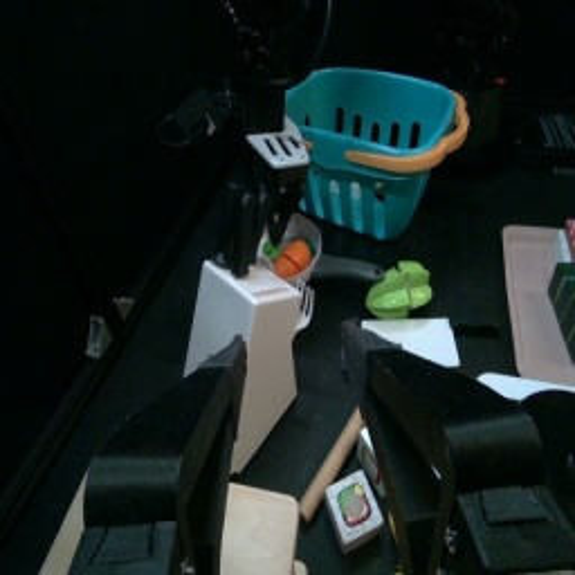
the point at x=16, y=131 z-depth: 276 mm
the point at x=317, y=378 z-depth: 350 mm
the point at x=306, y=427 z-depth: 323 mm
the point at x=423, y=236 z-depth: 447 mm
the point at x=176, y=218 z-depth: 487 mm
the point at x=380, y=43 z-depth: 611 mm
